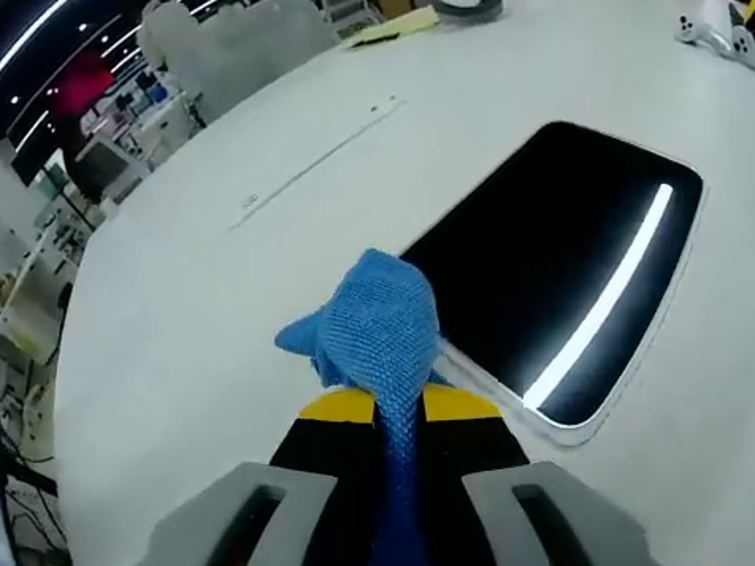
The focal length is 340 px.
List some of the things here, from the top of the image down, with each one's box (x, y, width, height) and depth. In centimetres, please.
yellow paper: [347, 6, 92, 42]; 80.6 cm
black tablet: [403, 122, 300, 304]; 18.3 cm

